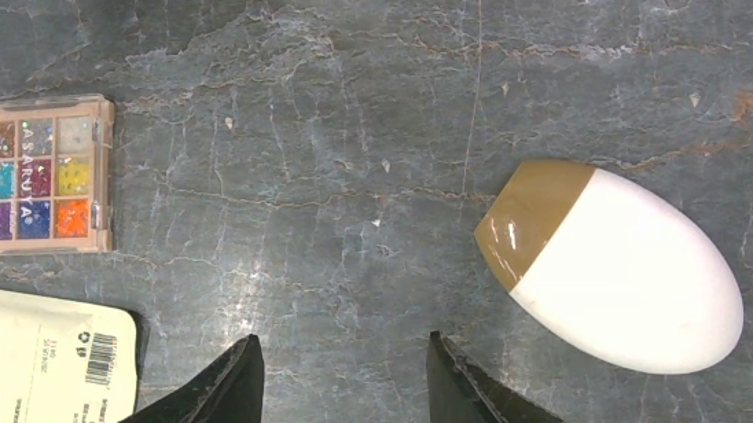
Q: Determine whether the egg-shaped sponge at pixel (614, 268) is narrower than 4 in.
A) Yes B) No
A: A)
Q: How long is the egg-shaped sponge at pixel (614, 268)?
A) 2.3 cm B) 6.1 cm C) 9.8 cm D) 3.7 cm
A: C)
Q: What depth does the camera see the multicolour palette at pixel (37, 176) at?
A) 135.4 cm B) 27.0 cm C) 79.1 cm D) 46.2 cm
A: B)
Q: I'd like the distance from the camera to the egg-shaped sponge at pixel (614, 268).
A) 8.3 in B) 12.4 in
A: A)
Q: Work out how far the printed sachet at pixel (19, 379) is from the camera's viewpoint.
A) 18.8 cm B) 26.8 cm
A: B)
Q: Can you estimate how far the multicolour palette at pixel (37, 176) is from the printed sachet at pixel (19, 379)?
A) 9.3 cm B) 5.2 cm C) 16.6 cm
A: A)
